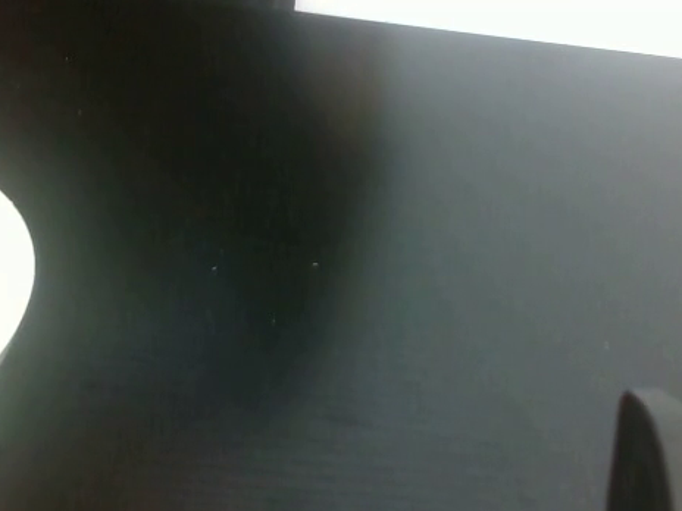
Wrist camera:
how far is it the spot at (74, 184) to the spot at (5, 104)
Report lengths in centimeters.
Roughly 7.5 centimeters.

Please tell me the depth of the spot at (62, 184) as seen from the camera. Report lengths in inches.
About 14.7 inches.

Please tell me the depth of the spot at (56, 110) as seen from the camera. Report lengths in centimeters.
It's about 42.0 centimeters away.

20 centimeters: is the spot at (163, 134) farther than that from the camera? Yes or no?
Yes

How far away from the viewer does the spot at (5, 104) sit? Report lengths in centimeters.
42.0 centimeters or so.

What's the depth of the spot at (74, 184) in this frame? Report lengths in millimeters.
Depth: 374 millimeters.

